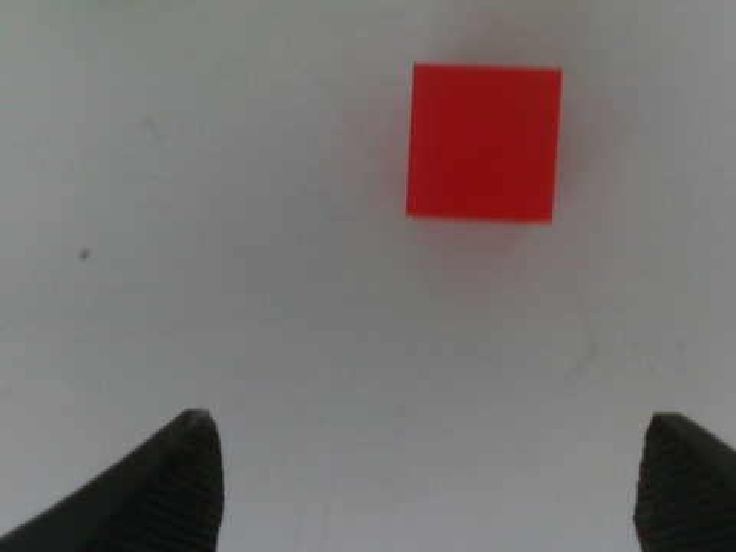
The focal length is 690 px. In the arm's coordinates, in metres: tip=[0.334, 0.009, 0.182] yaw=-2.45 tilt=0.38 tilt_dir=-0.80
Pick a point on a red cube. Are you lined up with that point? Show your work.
Red cube: at (486, 108)
Spot straight below the gripper: (420, 368)
Offset right in the image: about 0.022 m
Offset up in the image: about 0.091 m
Image right, in the arm's axes = (cos(yaw), sin(yaw)) = (cos(-2.45), sin(-2.45)) = (-0.770, -0.638)
Image up, in the arm's axes = (-sin(yaw), cos(yaw)) = (0.638, -0.770)
Move = offset right * image right + offset up * image up = 0.022 * (-0.770, -0.638) + 0.091 * (0.638, -0.770) = (0.041, -0.084) m
Goal = tip + move = (0.334, 0.009) + (0.041, -0.084) = (0.375, -0.075) m
Length of the move = sqrt(0.041^2 + (-0.084)^2) = 0.093 m
Lined up (within 0.02 m)? 0.093 >= 0.02, so no
